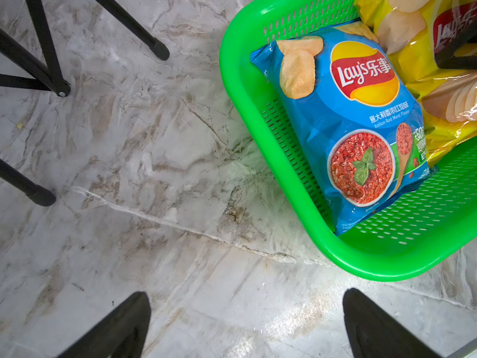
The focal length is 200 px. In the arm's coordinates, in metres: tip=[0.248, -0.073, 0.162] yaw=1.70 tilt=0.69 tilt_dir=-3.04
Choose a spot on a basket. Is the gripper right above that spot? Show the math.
Basket: pixel (448, 224)
Where the gripper would land: (243, 259)
Gap right in the picture ≈ 0.170 m
Gap up in the picture ≈ 0.034 m
Picture right, in the arm's axes = (cos(yaw), sin(yaw)) = (cos(1.70), sin(1.70)) = (-0.129, 0.992)
Picture up, in the arm's axes = (-sin(yaw), cos(yaw)) = (-0.992, -0.129)
Move = gap right × picture right + gap up × picture up = 0.170 × (-0.129, 0.992) + 0.034 × (-0.992, -0.129) = (-0.056, 0.164) m
New position = tip + move = (0.248, -0.073) + (-0.056, 0.164) = (0.192, 0.091) m
Distance to move = √((-0.056)² + 0.164²) = 0.173 m
Lined up (within 0.02 m)? 0.173 ≥ 0.02, so no
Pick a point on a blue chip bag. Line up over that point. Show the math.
Blue chip bag: pixel (353, 109)
Where the gripper would land: (243, 259)
Gap right in the picture ≈ 0.103 m
Gap up in the picture ≈ 0.135 m
Picture right, in the arm's axes = (cos(yaw), sin(yaw)) = (cos(1.70), sin(1.70)) = (-0.129, 0.992)
Picture up, in the arm's axes = (-sin(yaw), cos(yaw)) = (-0.992, -0.129)
Move = gap right × picture right + gap up × picture up = 0.103 × (-0.129, 0.992) + 0.135 × (-0.992, -0.129) = (-0.147, 0.085) m
New position = tip + move = (0.248, -0.073) + (-0.147, 0.085) = (0.101, 0.012) m
Distance to move = √((-0.147)² + 0.085²) = 0.170 m
Lined up before the move (within 0.02 m)? 0.170 ≥ 0.02, so no
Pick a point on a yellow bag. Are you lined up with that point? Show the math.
Yellow bag: pixel (464, 98)
Where the gripper would land: (243, 259)
Gap right in the picture ≈ 0.222 m
Gap up in the picture ≈ 0.152 m
Picture right, in the arm's axes = (cos(yaw), sin(yaw)) = (cos(1.70), sin(1.70)) = (-0.129, 0.992)
Picture up, in the arm's axes = (-sin(yaw), cos(yaw)) = (-0.992, -0.129)
Move = gap right × picture right + gap up × picture up = 0.222 × (-0.129, 0.992) + 0.152 × (-0.992, -0.129) = (-0.179, 0.201) m
New position = tip + move = (0.248, -0.073) + (-0.179, 0.201) = (0.069, 0.128) m
Distance to move = √((-0.179)² + 0.201²) = 0.269 m
Lined up (within 0.02 m)? 0.269 ≥ 0.02, so no
